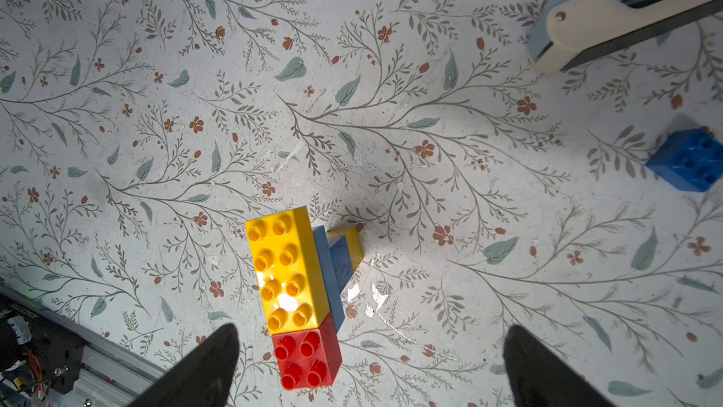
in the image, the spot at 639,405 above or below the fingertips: below
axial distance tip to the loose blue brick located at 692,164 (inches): 4.7
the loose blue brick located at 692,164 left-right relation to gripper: right
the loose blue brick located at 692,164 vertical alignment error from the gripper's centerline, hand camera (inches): 0.5 up
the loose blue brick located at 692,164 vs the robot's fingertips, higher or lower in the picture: higher
